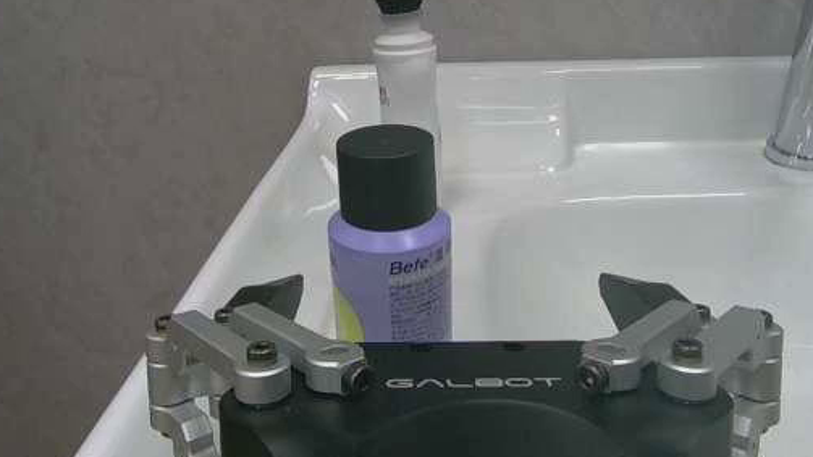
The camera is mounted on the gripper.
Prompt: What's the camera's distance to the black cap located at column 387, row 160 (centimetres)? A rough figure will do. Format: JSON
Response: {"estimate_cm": 19}

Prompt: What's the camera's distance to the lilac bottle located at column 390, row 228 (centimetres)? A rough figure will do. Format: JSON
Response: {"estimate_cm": 20}

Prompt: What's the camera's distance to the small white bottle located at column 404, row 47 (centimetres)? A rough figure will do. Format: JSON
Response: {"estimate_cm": 39}

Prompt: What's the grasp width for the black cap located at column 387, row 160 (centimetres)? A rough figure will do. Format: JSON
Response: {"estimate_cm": 3}

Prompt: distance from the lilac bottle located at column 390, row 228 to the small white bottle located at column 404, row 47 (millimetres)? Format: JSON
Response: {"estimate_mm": 204}

